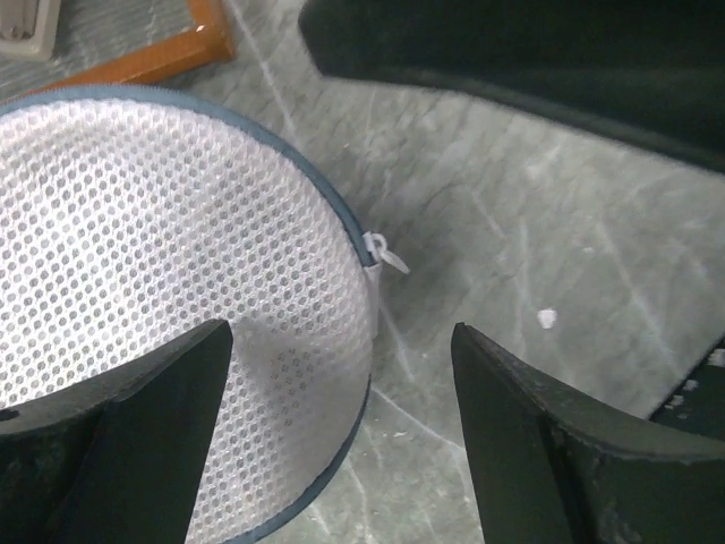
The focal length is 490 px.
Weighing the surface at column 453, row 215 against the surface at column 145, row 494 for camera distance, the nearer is the surface at column 145, row 494.
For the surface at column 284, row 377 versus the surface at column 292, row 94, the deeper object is the surface at column 292, row 94.
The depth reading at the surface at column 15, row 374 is 160mm.
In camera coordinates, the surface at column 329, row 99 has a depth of 288mm.
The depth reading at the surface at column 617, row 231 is 265mm.
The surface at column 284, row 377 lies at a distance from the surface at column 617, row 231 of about 204mm.
